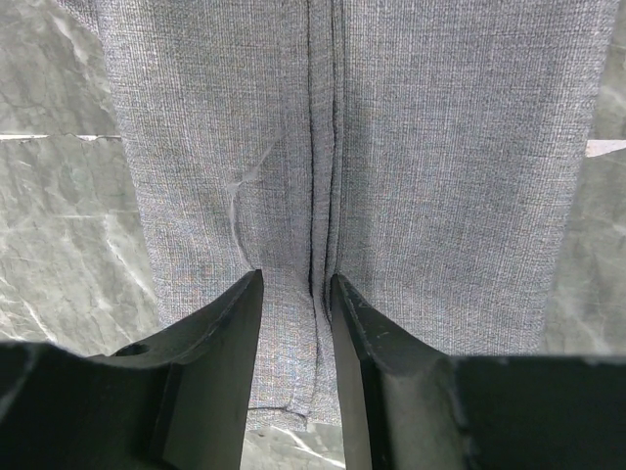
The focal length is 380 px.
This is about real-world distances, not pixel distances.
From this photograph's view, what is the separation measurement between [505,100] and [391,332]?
0.088 m

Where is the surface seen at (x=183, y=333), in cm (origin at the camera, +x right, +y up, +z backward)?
(-2.9, -2.2, -8.7)

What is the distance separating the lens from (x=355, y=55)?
12.9 centimetres

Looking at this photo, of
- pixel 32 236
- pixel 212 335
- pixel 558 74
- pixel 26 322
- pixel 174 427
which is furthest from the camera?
pixel 26 322

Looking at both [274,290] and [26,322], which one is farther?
[26,322]

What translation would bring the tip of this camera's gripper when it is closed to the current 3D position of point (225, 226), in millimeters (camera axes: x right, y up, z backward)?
(-28, 22, -3)

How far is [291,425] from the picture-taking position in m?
0.185

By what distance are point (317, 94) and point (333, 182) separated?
0.103 ft

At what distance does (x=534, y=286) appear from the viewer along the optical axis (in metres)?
0.140

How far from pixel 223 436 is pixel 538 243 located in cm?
12.0

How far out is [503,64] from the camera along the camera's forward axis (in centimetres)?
12.1

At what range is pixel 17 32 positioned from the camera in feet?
0.492

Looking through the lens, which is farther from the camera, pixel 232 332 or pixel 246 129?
pixel 246 129

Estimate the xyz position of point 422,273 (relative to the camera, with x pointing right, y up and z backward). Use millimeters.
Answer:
(44, -14, -152)

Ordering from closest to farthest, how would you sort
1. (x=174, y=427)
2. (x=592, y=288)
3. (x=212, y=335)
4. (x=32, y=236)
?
(x=174, y=427) < (x=212, y=335) < (x=592, y=288) < (x=32, y=236)

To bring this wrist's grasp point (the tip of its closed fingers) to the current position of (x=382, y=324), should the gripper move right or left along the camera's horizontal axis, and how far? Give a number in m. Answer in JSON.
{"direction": "right", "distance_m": 0.023}

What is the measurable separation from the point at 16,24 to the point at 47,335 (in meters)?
0.150

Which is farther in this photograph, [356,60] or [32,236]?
[32,236]

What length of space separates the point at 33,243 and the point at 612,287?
25.6 cm

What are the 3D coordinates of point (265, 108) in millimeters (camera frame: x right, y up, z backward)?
(-17, 46, -137)

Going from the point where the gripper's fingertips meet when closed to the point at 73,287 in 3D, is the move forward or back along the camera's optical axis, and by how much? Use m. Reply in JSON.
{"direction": "forward", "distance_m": 0.041}

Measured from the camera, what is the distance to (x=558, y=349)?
0.159 metres

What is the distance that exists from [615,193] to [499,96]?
5.7 centimetres

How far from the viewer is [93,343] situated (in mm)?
201

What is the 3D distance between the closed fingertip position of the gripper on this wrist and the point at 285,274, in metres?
0.008

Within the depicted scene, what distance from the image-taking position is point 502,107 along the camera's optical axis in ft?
0.411

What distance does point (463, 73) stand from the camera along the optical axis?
12.6 cm
